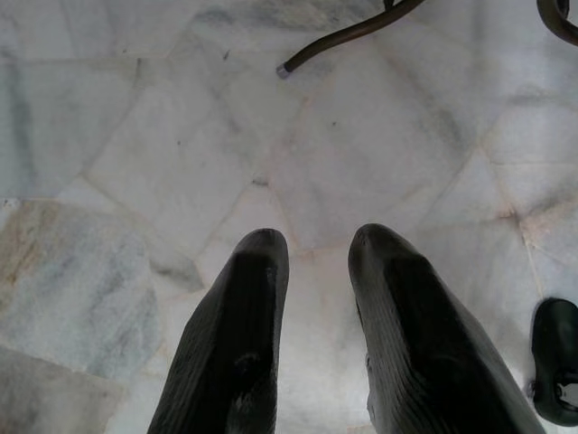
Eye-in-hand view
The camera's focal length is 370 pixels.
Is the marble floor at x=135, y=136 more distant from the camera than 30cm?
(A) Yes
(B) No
A
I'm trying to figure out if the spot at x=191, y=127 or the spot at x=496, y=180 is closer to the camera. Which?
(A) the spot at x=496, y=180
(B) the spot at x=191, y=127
A
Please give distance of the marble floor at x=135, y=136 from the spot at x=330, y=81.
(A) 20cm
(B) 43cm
B
